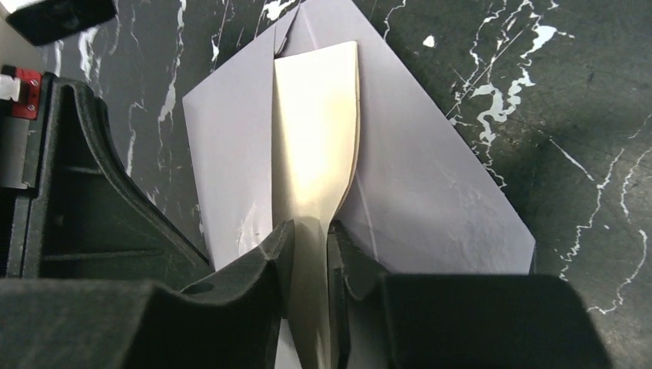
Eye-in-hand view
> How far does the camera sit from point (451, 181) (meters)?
0.121
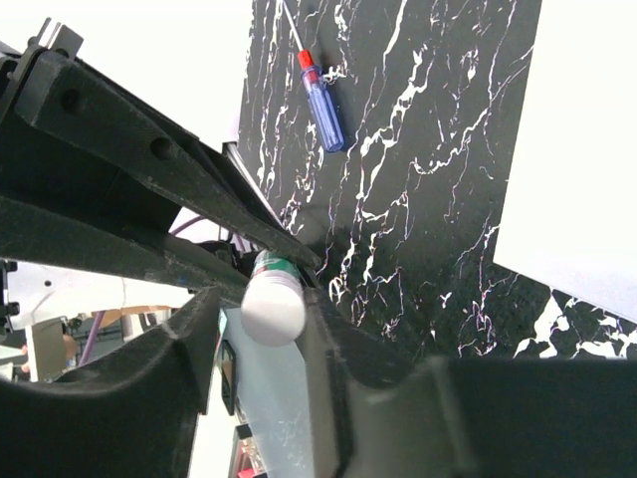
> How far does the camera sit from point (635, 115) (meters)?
0.216
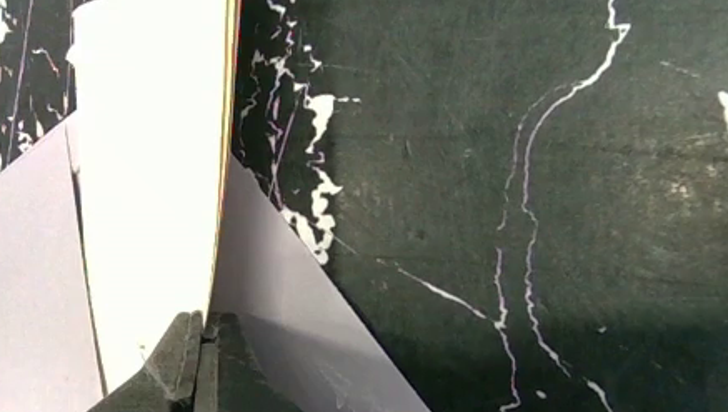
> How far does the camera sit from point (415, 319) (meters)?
0.131
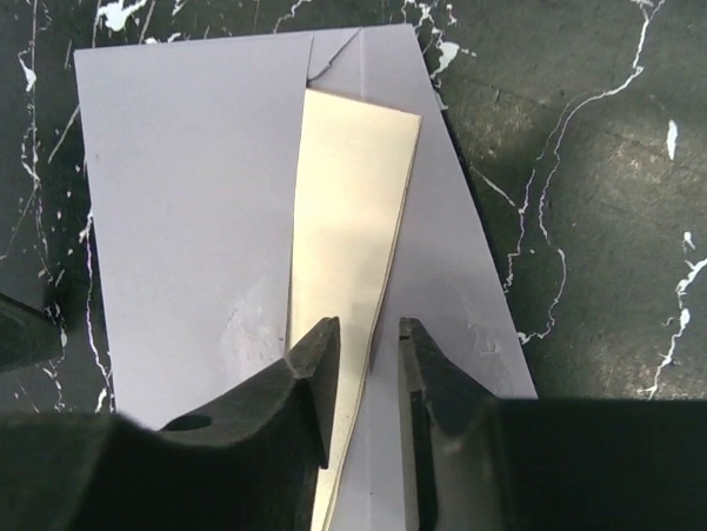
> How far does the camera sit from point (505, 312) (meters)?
0.156
